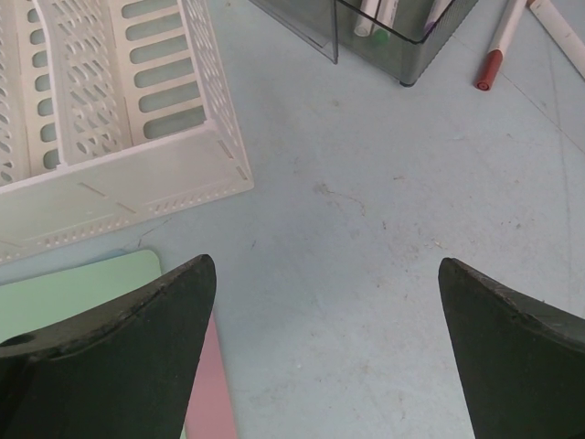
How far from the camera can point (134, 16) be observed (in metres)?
0.342

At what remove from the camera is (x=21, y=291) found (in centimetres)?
29.4

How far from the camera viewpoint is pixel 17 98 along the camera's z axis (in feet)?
1.083

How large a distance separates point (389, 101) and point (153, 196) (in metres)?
0.185

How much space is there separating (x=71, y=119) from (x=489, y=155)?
0.274 meters

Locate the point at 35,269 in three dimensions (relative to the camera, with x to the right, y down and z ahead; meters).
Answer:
(-0.185, 0.036, 0.300)

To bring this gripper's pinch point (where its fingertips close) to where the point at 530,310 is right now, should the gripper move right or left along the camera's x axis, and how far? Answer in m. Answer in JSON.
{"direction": "right", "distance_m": 0.044}

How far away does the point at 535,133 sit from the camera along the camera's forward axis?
0.903 feet

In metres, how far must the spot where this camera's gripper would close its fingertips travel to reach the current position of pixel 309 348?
0.129

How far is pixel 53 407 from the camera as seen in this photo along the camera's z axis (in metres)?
0.068

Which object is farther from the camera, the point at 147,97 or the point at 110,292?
the point at 147,97

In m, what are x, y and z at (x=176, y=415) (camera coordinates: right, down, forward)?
(-0.034, 0.058, 0.119)

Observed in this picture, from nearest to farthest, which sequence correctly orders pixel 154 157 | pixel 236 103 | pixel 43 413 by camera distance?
pixel 43 413
pixel 154 157
pixel 236 103

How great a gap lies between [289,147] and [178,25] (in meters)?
0.148

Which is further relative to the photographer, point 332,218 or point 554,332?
point 332,218

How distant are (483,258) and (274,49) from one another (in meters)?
0.230

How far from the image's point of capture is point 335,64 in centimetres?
31.2

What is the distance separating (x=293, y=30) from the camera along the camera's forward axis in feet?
1.050

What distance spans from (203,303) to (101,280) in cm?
17.9

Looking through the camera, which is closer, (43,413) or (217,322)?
(43,413)

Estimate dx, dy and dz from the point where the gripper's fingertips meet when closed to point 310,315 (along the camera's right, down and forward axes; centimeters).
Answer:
(0.0, 4.6, 11.5)

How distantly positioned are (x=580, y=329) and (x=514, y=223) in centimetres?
20.9

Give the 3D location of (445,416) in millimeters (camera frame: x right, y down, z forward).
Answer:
(96, 123, 236)

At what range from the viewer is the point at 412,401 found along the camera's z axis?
0.791 feet

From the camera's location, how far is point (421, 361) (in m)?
0.246

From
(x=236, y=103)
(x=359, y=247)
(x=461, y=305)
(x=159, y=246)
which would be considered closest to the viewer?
(x=461, y=305)

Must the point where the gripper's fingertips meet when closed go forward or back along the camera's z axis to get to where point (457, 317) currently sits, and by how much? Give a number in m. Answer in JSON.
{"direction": "back", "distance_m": 0.024}
